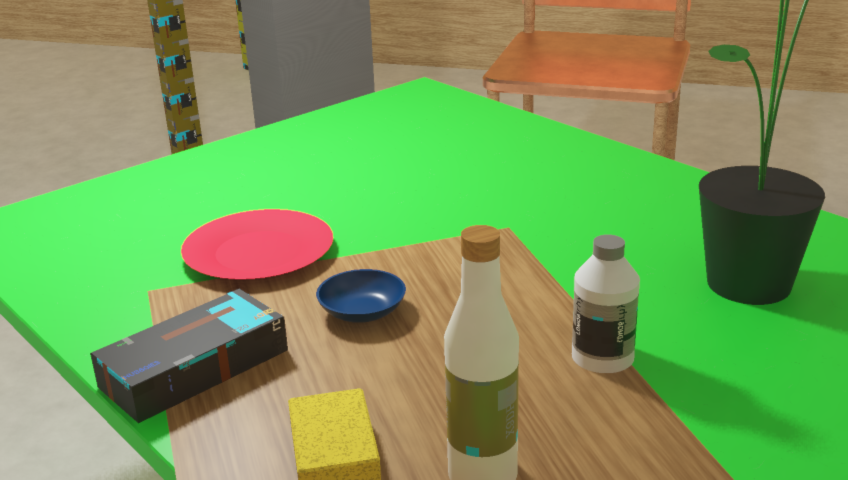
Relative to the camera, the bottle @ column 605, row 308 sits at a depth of 0.979 metres.
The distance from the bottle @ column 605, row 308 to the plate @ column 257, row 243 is 0.488 metres.
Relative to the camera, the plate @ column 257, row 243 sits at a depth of 1.279 metres.
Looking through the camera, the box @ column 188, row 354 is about 0.991 metres away.
